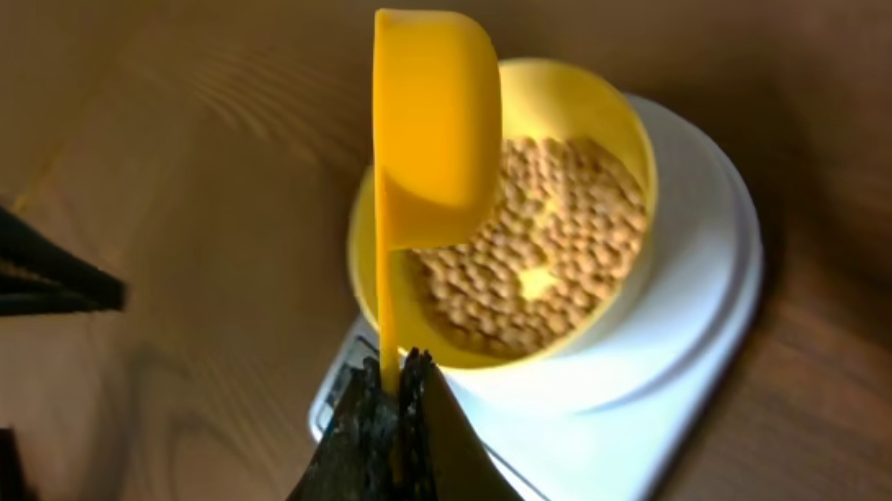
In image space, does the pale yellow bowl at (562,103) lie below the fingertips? no
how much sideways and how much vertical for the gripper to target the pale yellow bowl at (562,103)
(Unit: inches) right: 2.6 in, then up: 1.1 in
